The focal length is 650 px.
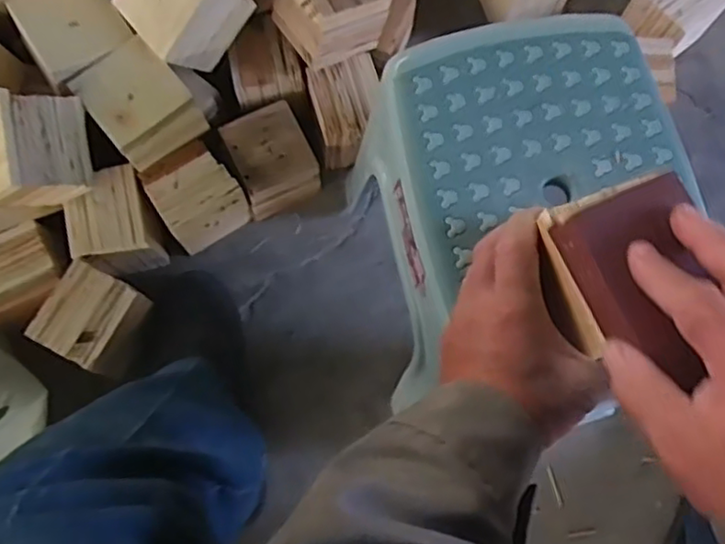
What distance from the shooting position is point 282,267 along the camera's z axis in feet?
2.591

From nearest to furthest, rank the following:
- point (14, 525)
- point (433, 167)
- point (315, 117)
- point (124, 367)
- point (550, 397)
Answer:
point (14, 525) < point (550, 397) < point (433, 167) < point (124, 367) < point (315, 117)

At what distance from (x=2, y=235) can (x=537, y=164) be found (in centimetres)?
57.2

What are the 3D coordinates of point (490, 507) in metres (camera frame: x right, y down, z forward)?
(0.065, 0.120, 0.331)

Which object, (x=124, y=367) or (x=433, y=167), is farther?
(x=124, y=367)

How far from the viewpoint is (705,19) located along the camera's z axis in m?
0.790

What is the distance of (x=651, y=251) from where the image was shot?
0.337 m

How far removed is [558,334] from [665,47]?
0.548 meters

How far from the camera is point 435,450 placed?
0.349m

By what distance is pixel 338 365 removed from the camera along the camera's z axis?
753mm

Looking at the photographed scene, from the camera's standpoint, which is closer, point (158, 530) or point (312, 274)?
point (158, 530)

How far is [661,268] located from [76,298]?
574 millimetres

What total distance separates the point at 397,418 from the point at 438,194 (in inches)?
7.32

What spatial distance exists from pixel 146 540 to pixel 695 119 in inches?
32.28

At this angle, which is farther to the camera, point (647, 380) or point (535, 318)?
point (535, 318)

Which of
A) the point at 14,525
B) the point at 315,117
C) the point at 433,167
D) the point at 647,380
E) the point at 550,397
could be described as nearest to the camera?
the point at 14,525

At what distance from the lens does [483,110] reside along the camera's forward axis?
51.0cm

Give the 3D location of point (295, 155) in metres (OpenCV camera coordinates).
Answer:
(-0.077, -0.133, 0.747)

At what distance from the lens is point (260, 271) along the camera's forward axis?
78.4 centimetres

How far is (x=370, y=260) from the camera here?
0.796 meters

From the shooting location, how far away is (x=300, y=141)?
2.466ft

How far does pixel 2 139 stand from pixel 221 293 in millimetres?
271

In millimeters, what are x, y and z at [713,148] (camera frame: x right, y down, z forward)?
(455, -160, 837)
